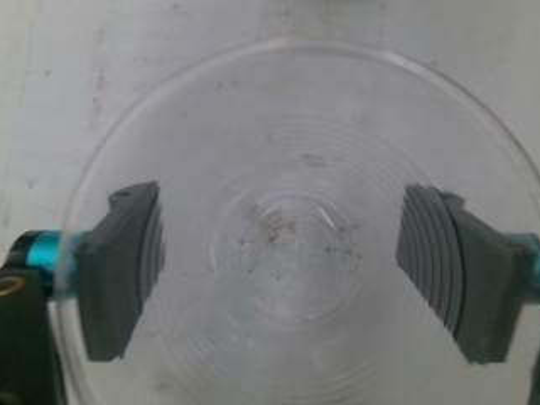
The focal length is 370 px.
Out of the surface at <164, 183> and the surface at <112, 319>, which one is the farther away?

The surface at <164, 183>

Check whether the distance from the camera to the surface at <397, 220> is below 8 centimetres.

Nope

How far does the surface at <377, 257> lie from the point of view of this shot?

14.1 centimetres

